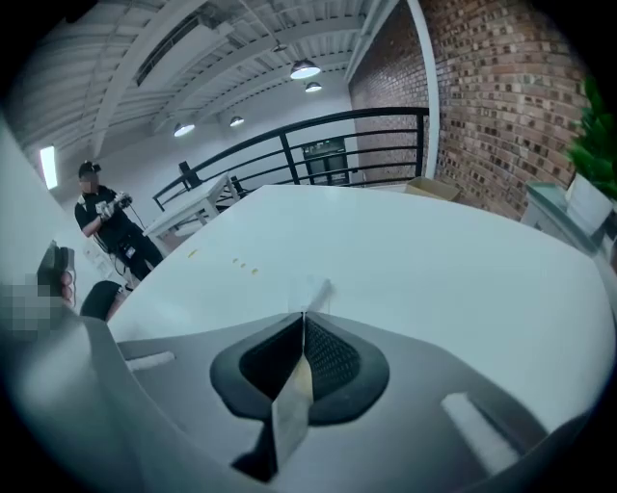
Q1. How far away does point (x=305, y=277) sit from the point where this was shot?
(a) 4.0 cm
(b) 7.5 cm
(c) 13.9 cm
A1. (c)

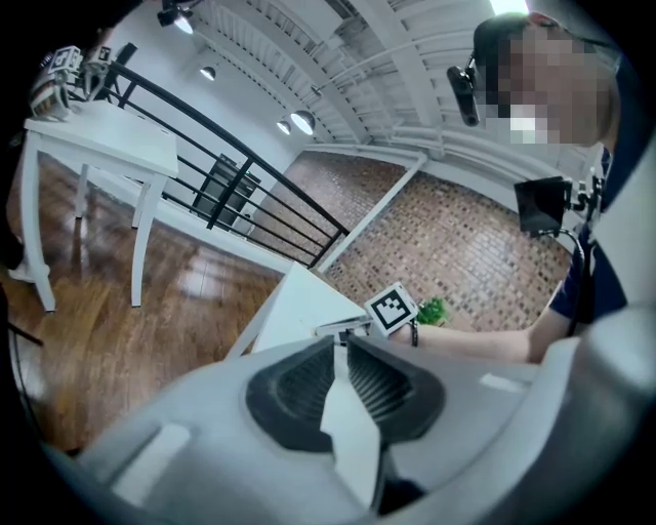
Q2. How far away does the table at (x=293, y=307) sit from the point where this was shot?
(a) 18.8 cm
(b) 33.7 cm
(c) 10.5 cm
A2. (b)

